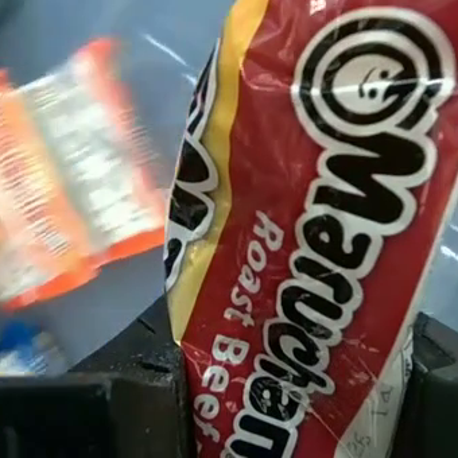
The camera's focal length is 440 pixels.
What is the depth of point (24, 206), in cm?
25.2
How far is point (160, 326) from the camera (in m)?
0.072
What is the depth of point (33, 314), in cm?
32.4
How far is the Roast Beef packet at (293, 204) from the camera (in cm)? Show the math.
Real size ~ 4.1 cm
Edges: (175, 180), (439, 234)
Size in the image = sqrt((439 - 175)**2 + (234 - 180)**2) = 269 px
Distance = focal length * real size / size in the image = 440 * 4.1 / 269 = 6.7 cm
